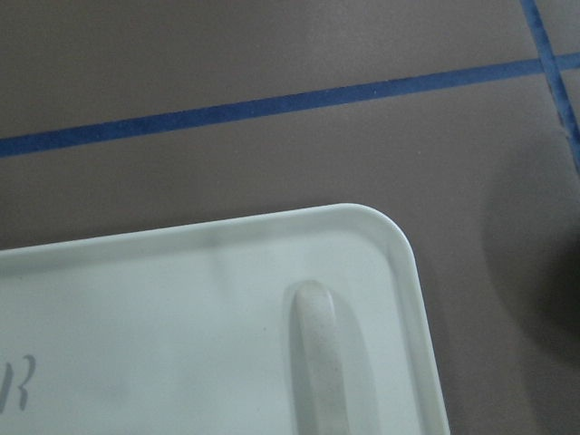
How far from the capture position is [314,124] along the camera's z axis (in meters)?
0.230

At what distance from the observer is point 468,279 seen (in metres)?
0.226

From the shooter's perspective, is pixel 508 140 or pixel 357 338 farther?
pixel 508 140

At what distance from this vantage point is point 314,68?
23.5cm

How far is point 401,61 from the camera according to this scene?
0.795 ft

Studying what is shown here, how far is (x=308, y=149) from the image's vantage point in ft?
0.744

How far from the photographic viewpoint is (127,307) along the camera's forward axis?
0.201 metres

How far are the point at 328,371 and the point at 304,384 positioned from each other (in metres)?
0.014

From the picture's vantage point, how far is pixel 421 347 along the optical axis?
21.2 centimetres

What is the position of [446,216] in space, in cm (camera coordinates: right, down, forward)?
(8.5, -0.2, 23.0)

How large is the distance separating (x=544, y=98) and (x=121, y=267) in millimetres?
255

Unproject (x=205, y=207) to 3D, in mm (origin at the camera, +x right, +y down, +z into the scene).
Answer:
(-43, -7, 215)

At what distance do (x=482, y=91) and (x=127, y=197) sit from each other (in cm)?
20.6

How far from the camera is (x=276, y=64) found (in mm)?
233

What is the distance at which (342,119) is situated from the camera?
232 millimetres

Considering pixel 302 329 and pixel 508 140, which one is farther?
pixel 508 140

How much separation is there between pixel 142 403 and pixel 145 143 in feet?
0.415

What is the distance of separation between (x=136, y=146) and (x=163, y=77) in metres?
0.041

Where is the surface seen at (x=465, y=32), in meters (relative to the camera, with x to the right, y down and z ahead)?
(0.104, -0.112, 0.251)

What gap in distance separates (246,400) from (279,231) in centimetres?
8.2

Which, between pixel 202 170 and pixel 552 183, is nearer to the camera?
pixel 202 170
